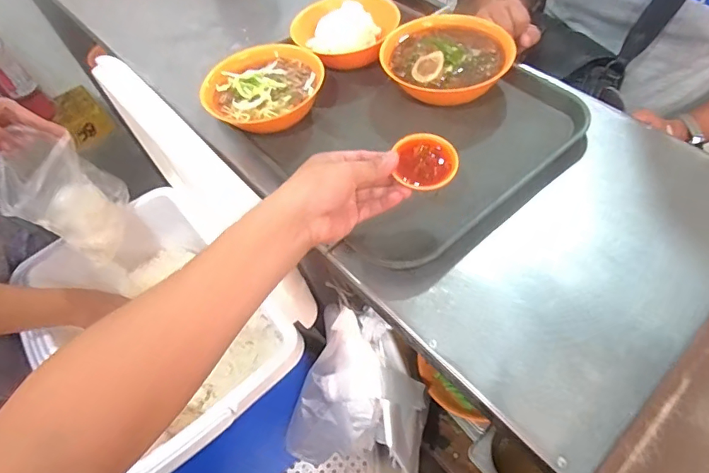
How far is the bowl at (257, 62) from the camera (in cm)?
65.9
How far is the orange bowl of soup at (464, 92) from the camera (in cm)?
65.5
